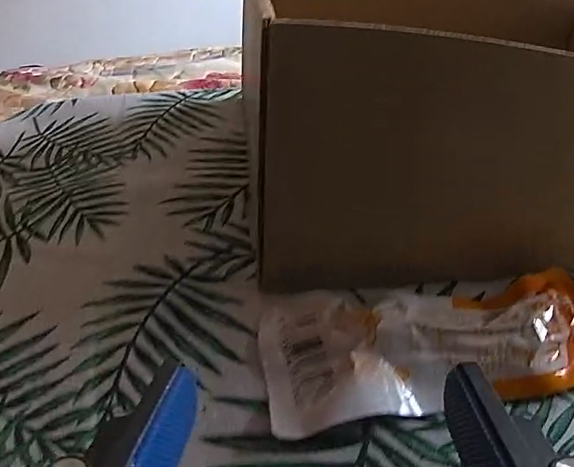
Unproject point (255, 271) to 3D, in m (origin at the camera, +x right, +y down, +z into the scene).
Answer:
(-0.015, 0.018, 0.235)

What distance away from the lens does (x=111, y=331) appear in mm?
200

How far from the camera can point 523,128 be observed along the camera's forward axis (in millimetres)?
176

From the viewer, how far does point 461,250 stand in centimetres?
21.8

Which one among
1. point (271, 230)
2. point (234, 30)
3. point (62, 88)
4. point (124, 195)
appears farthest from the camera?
point (234, 30)

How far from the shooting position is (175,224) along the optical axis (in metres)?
0.26

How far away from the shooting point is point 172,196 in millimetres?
281

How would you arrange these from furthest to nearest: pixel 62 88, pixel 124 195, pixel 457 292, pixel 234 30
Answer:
1. pixel 234 30
2. pixel 62 88
3. pixel 124 195
4. pixel 457 292

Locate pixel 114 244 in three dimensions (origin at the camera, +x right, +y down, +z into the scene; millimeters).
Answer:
(-89, 5, 246)

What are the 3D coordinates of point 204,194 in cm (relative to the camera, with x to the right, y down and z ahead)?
(-4.8, -2.3, 28.4)

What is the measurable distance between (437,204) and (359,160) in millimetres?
42

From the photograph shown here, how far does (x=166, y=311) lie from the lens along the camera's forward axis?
0.695 feet

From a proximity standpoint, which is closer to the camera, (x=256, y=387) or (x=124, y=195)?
(x=256, y=387)

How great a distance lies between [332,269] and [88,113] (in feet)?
0.84

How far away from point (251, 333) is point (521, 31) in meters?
0.35

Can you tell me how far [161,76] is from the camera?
1103mm

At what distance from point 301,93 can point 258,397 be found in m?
0.11

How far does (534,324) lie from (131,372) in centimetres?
16.4

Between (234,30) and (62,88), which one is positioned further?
(234,30)

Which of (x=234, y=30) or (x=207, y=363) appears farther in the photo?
(x=234, y=30)

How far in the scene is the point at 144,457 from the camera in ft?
0.27

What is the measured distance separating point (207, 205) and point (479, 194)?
147mm

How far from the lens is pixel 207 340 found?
0.657 ft
